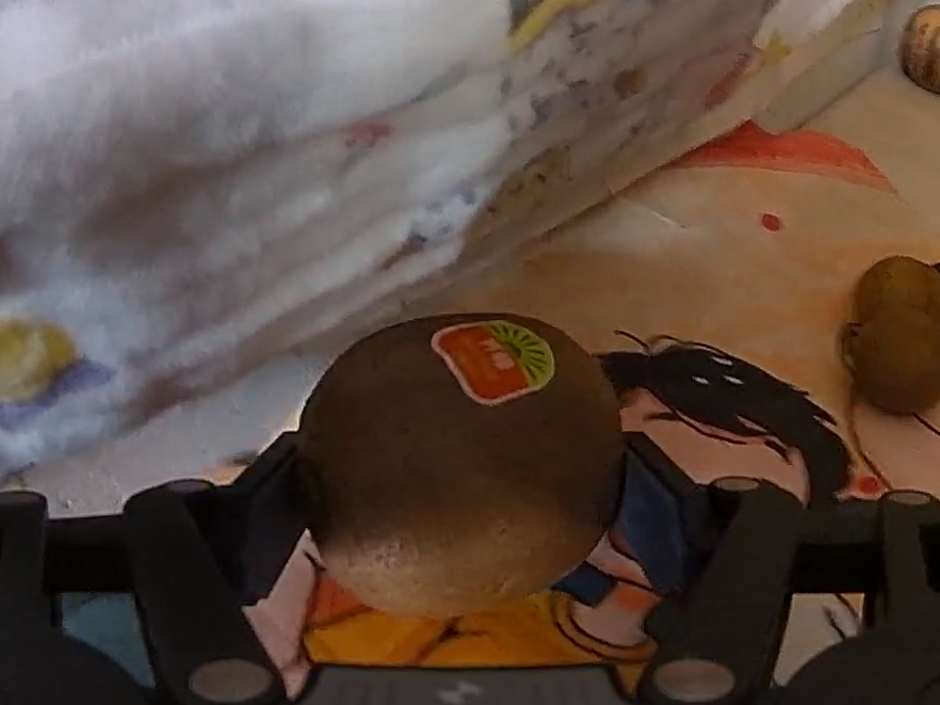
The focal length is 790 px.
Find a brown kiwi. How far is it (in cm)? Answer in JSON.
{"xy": [462, 464], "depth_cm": 11.9}
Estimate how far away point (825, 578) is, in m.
0.088
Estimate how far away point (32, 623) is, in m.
0.062
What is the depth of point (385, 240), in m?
0.101
